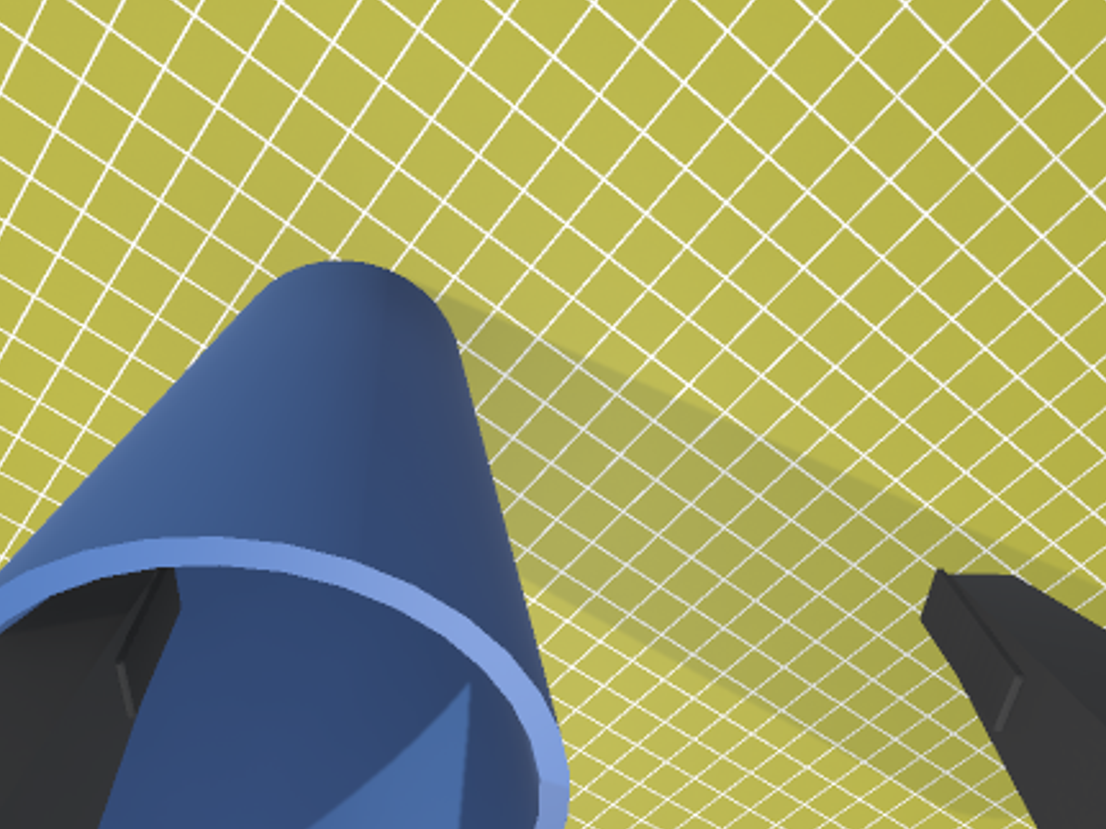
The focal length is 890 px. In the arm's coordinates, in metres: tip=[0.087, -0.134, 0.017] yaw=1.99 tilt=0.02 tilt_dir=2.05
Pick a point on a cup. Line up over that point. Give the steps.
Cup: pixel (293, 696)
Spot straight below the gripper: (505, 296)
Offset right in the image ≈ -0.035 m
Offset up in the image ≈ -0.042 m
Image right, in the arm's axes = (cos(yaw), sin(yaw)) = (cos(1.99), sin(1.99)) = (-0.407, 0.913)
Image up, in the arm's axes = (-sin(yaw), cos(yaw)) = (-0.913, -0.407)
Move = offset right · image right + offset up · image up = -0.035 · (-0.407, 0.913) + (-0.042) · (-0.913, -0.407) = (0.053, -0.015) m
Goal = tip + move = (0.087, -0.134) + (0.053, -0.015) = (0.140, -0.149) m
Distance to move = √(0.053² + (-0.015)²) = 0.055 m
Lined up before moving (within 0.02 m)? 0.055 ≥ 0.02, so no
